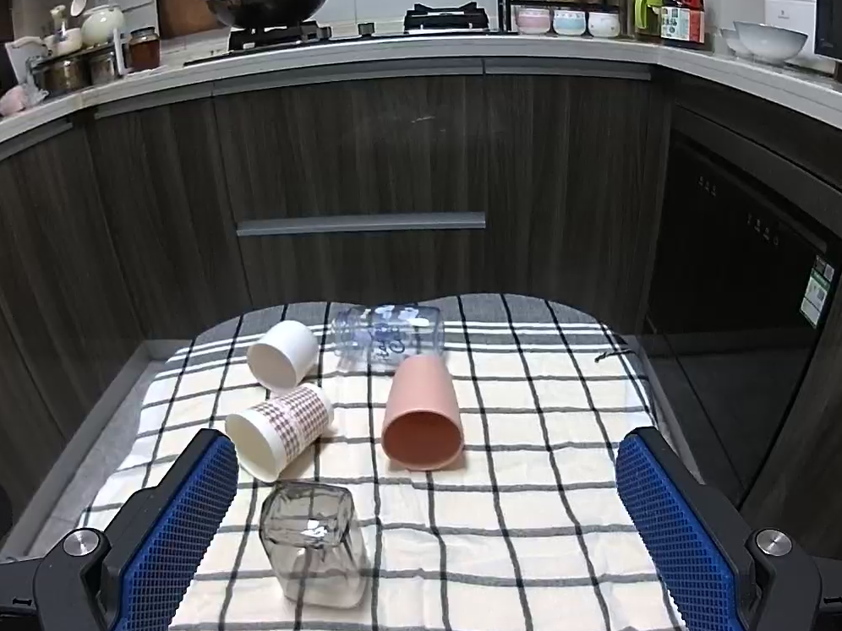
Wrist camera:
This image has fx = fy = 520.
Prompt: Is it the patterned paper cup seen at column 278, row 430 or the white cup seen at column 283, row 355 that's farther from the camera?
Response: the white cup

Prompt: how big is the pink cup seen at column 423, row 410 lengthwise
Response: 114 millimetres

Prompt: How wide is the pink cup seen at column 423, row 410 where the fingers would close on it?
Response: 67 millimetres

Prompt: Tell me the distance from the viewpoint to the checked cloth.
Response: 345 millimetres

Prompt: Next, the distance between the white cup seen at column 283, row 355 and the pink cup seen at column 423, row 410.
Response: 188 millimetres

